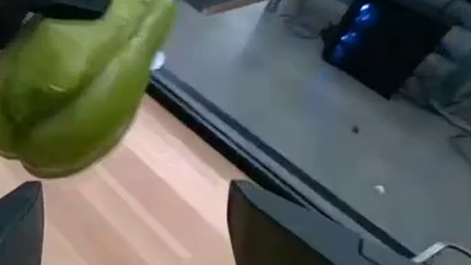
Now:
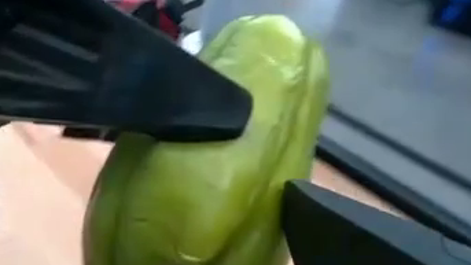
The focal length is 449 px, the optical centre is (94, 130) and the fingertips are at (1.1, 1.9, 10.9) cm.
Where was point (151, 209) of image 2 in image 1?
[35, 58]
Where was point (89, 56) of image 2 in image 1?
out of view
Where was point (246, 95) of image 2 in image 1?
out of view
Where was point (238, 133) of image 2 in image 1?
[97, 16]
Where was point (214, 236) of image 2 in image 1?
[74, 76]
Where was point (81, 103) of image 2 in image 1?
out of view
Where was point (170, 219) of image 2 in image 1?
[46, 63]
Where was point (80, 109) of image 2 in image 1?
out of view
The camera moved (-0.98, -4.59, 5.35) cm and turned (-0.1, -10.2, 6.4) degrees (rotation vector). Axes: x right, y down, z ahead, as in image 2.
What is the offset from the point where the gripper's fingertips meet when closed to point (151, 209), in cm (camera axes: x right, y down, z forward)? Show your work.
Same point in image 1: (35, 58)
Lens distortion: small
Corrected for the turn = (35, 58) rotated by (0.1, 10.2, -6.4) degrees = (107, 60)
Parallax in y = 60 - 209 = -149 px
Pixels from centre = 60 - 130 = -70 px
Depth = (focal length × move down - pixels from centre × move ahead) / parallax = (449 × (-4.59) - (-70) × 5.35) / (-149) = (-2060.91 - (-374.5)) / (-149) = -1686.41 / (-149) = 11.3 cm
Right of the camera = (x - centre x) × depth / focal length = (151 - 94) × 11.3 / 449 = 1.4 cm
Down from the camera = (y - centre y) × depth / focal length = (209 - 130) × 11.3 / 449 = 2.0 cm
Offset = (right, down, depth) - fingertips = (1.4, 2.0, 11.3) - (1.1, 1.9, 10.9) = (0.3, 0.1, 0.4) cm
Between the fingers? yes
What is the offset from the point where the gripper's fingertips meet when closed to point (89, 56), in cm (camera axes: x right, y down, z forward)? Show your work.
Same point in image 1: out of view, so can't triangulate
Depth by eye ≈ 11.0 cm
Right of the camera = (x - centre x) × depth / focal length = (89 - 94) × 11.0 / 449 = -0.1 cm
Down from the camera = (y - centre y) × depth / focal length = (56 - 130) × 11.0 / 449 = -1.8 cm
Offset = (right, down, depth) - fingertips = (-0.1, -1.8, 11.0) - (1.1, 1.9, 10.9) = (-1.2, -3.7, 0.1) cm
Between the fingers? no
